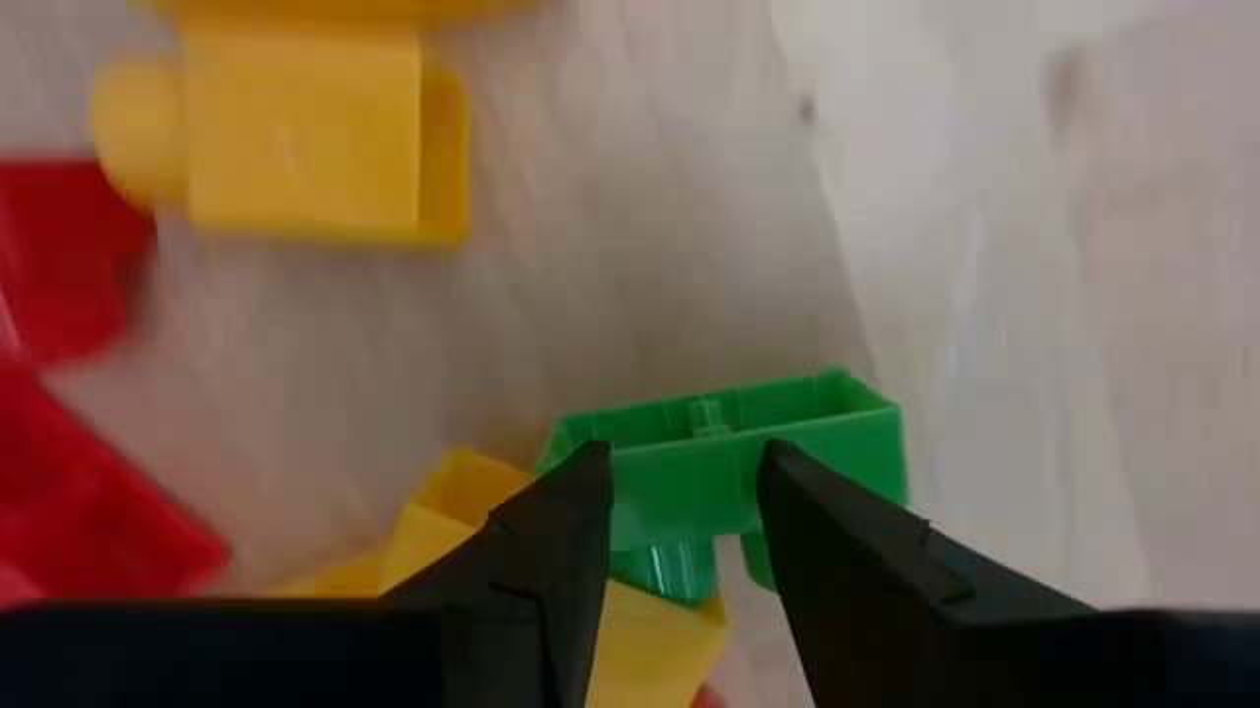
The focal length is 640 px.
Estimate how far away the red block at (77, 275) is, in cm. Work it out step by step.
Actual size ≈ 3.8 cm
Endpoints: (77, 160), (77, 358)
Size in the image = 358 - 160 = 198 px
Distance from the camera = focal length × actual size / size in the image = 640 × 3.8 / 198 = 12.3 cm
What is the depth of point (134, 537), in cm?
13.2
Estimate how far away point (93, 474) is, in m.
0.13
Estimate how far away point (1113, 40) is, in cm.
11.5
